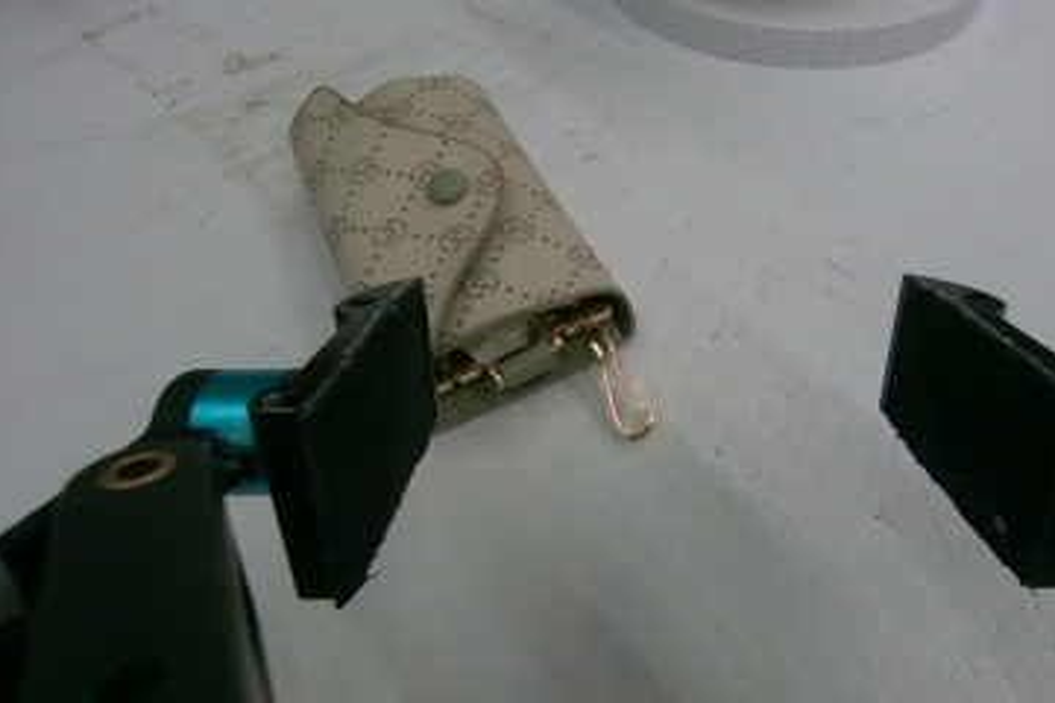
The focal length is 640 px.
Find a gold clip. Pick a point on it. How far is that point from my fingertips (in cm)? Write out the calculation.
Where the fingertips would meet: pixel (659, 388), depth ≈ 11.2 cm
Gold clip: pixel (602, 347), depth ≈ 16.1 cm
Forward = object depth - fingertip depth = 16.1 - 11.2 = 4.9 cm
Right of the fingertips ≈ -1.0 cm
Down from the fingertips ≈ -0.7 cm
Distance = √(forward² + right² + down²) = √(4.9² + (-1.0)² + (-0.7)²) = 5.0 cm
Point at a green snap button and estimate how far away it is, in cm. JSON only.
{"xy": [446, 183], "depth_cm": 15.2}
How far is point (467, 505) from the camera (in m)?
0.142
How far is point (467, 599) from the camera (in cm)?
13.1
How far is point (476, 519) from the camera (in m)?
0.140
